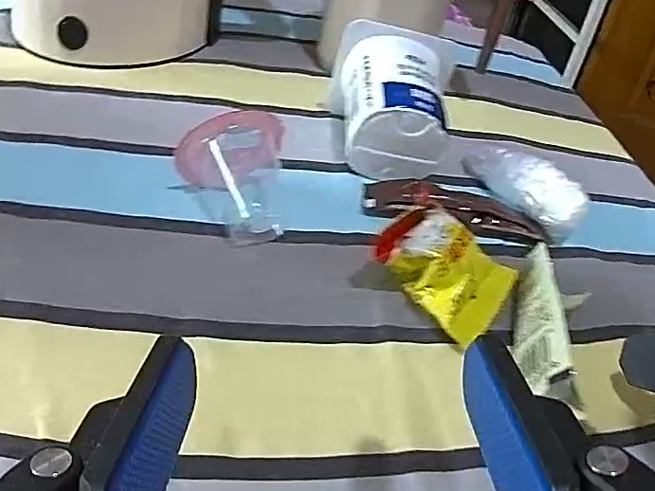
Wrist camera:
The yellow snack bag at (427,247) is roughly 33 mm across.
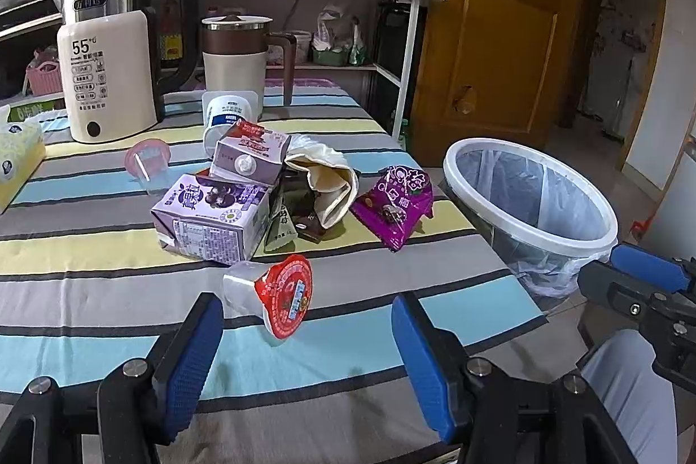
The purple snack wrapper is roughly 44 mm across.
